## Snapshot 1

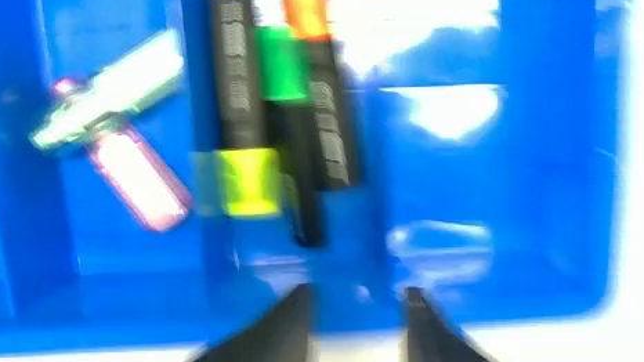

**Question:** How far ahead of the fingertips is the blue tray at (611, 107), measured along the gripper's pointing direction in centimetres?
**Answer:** 9.4 centimetres

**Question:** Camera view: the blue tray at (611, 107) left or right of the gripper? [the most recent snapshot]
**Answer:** right

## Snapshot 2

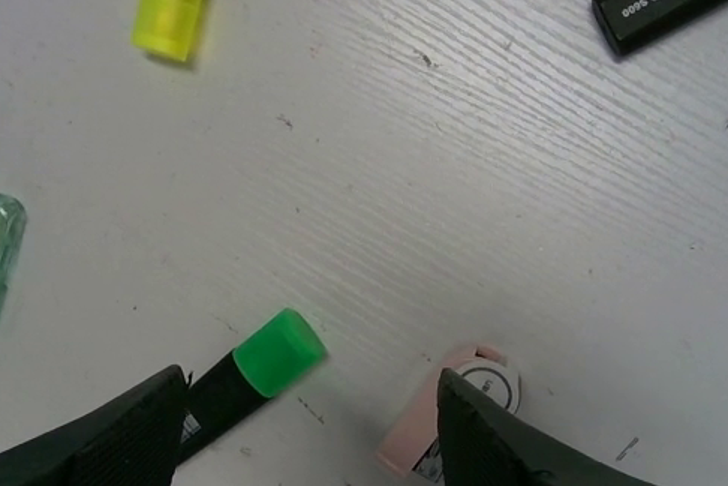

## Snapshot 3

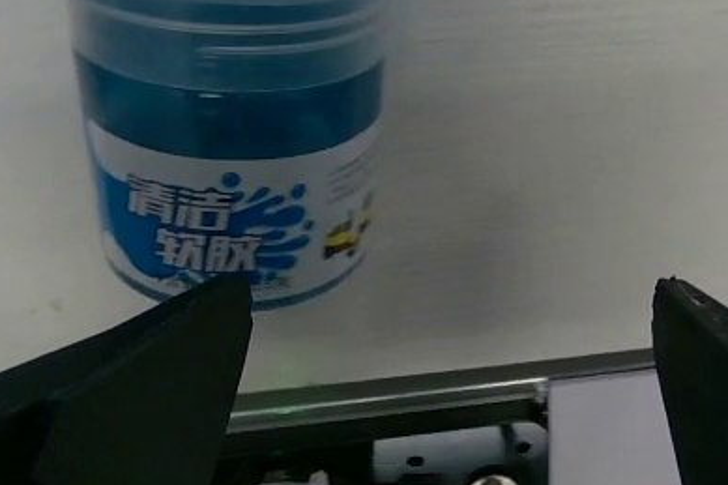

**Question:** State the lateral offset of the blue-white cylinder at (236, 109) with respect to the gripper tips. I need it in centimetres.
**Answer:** 4.1 centimetres left

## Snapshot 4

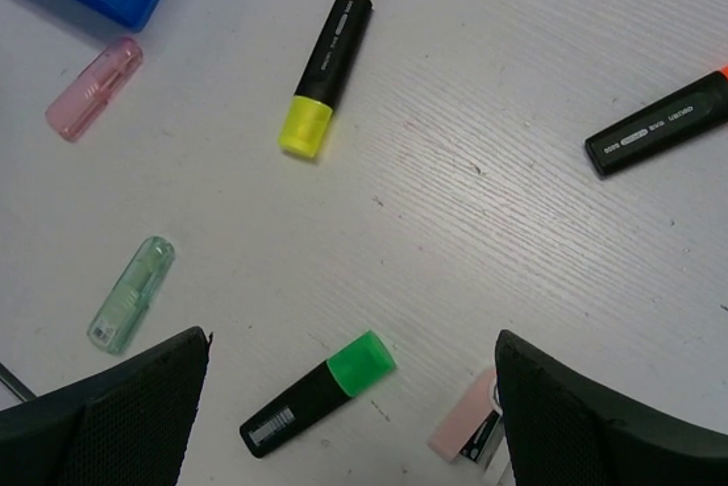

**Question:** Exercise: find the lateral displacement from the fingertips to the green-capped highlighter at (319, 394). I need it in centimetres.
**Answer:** 2.5 centimetres left

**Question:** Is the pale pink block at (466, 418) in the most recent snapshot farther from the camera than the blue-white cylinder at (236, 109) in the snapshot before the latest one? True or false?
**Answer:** true

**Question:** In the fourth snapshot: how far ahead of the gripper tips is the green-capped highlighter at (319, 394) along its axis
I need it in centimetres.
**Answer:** 5.9 centimetres

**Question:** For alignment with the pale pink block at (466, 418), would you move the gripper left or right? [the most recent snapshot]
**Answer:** right

